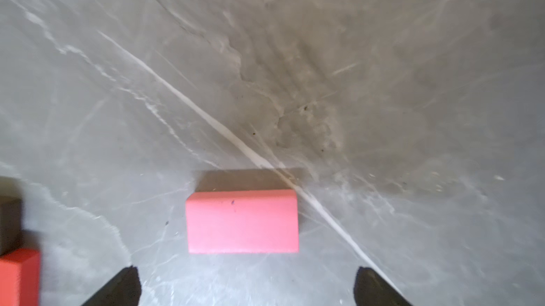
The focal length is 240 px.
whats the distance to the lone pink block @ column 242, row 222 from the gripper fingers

32 millimetres

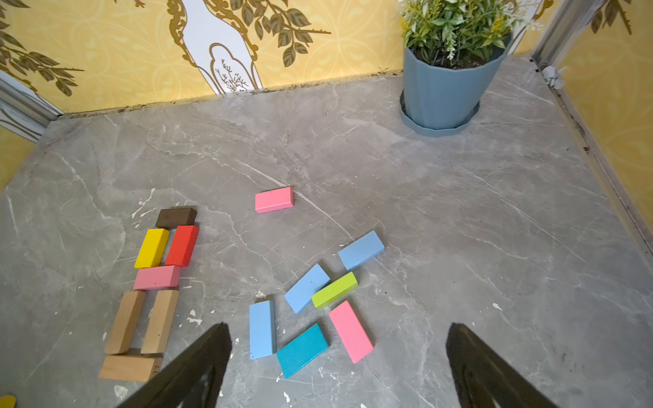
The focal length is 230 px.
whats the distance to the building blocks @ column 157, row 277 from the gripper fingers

367 millimetres

